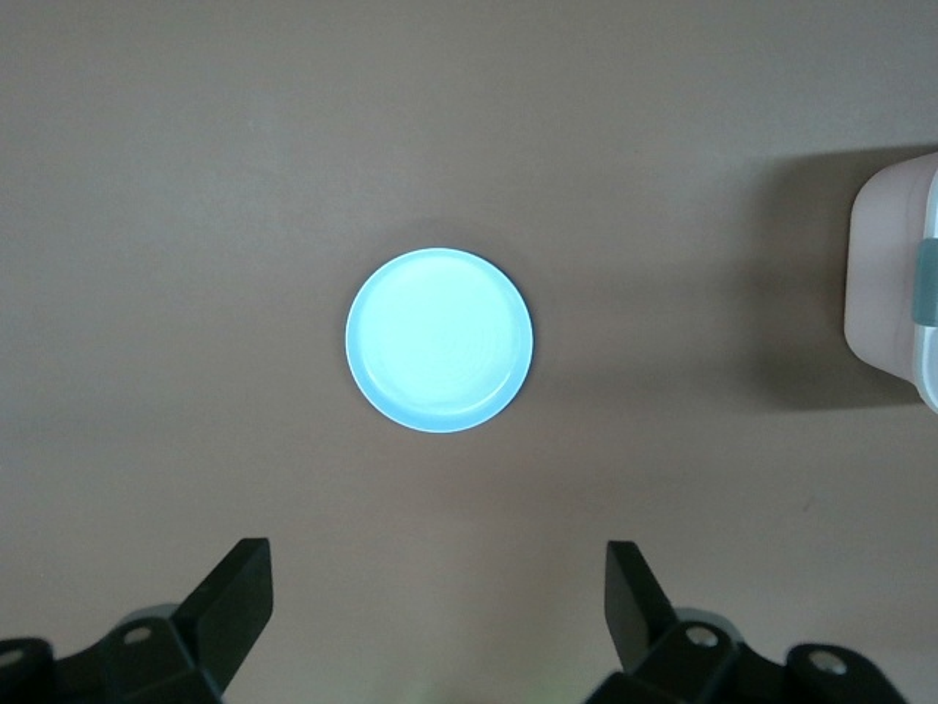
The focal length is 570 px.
Is the empty light-blue plate at (x=441, y=341) too wide to fit between gripper fingers that open to 10 cm?
Yes
So if the empty light-blue plate at (x=441, y=341) were to go to where the white box at (x=887, y=280) is, what's that move in the camera's left/right, up/down and forward/back? Answer in cm. Round it.
39 cm to the right, then 5 cm up, then 10 cm back
